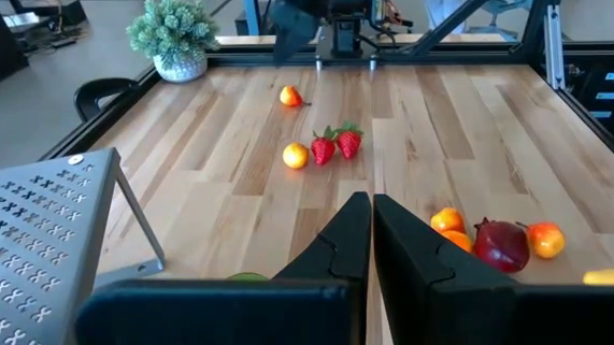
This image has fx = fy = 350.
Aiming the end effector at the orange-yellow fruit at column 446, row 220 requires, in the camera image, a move down.
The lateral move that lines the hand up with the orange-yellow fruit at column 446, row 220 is 0.096 m to the right.
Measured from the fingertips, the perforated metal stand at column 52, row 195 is 0.223 m away.
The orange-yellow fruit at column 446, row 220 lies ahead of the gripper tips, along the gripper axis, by 0.201 m.
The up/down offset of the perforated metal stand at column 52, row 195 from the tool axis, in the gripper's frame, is 0.045 m down.
